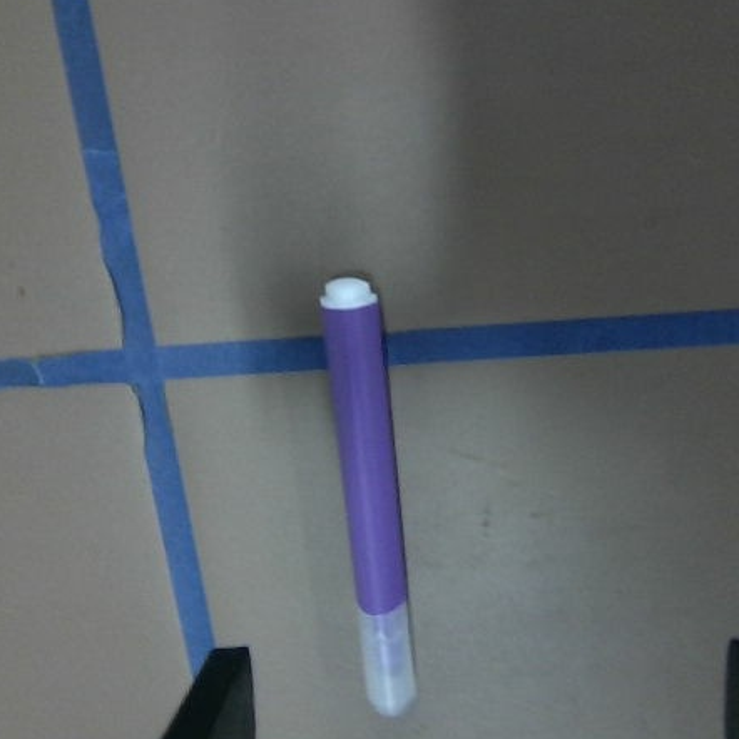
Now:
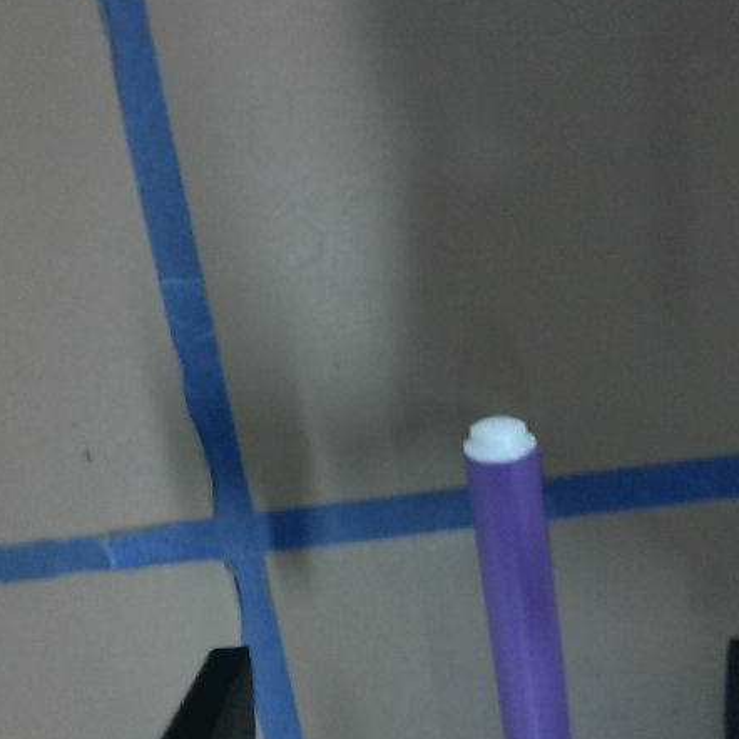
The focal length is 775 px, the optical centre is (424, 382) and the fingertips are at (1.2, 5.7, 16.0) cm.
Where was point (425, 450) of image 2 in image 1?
[294, 303]
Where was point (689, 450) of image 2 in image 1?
[501, 316]
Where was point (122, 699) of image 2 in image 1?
[48, 494]
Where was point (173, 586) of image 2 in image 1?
[89, 402]
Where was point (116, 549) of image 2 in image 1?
[43, 369]
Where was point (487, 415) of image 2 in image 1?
[341, 276]
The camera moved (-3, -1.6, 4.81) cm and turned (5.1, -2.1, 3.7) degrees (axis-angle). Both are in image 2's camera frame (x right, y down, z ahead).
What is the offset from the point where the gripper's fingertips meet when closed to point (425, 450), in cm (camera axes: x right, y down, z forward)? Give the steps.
Match in image 1: (294, 303)
Lens distortion: small
Without the rotation = (294, 303) rotated by (-5.1, 2.1, -3.7) degrees = (321, 380)
Parallax in x = 321 − 425 = -104 px
Pixels from centre = 321 − 424 = -103 px
Depth = (focal length × move right − pixels from centre × move ahead) / parallax = (775 × (-3) − (-103) × 4.81) / (-104) = (-2325 − (-495.43)) / (-104) = -1829.57 / (-104) = 17.6 cm
Right of the camera = (x − centre x) × depth / focal length = (425 − 424) × 17.6 / 775 = 0.0 cm
Down from the camera = (y − centre y) × depth / focal length = (450 − 382) × 17.6 / 775 = 1.5 cm
Offset = (right, down, depth) − fingertips = (0.0, 1.5, 17.6) − (1.2, 5.7, 16.0) = (-1.2, -4.2, 1.6) cm
Between the fingers? no
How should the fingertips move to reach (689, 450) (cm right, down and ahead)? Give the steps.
Match in image 1: (501, 316)
Lens distortion: small
Without the rotation = (501, 316) rotated by (-5.1, 2.1, -3.7) degrees = (527, 379)
Parallax in x = 527 − 689 = -162 px
Pixels from centre = 527 − 424 = 103 px
Depth = (focal length × move right − pixels from centre × move ahead) / parallax = (775 × (-3) − 103 × 4.81) / (-162) = (-2325 − 495.43) / (-162) = -2820.43 / (-162) = 17.4 cm
Right of the camera = (x − centre x) × depth / focal length = (689 − 424) × 17.4 / 775 = 5.9 cm
Down from the camera = (y − centre y) × depth / focal length = (450 − 382) × 17.4 / 775 = 1.5 cm
Offset = (right, down, depth) − fingertips = (5.9, 1.5, 17.4) − (1.2, 5.7, 16.0) = (4.7, -4.2, 1.4) cm
Between the fingers? no
